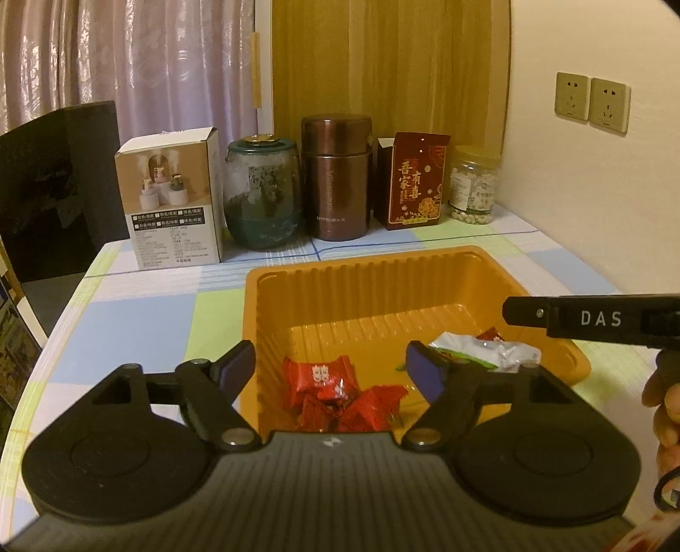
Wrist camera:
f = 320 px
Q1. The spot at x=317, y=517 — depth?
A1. 39 millimetres

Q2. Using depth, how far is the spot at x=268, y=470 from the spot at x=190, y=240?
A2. 419 millimetres

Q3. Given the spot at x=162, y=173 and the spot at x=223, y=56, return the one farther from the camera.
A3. the spot at x=223, y=56

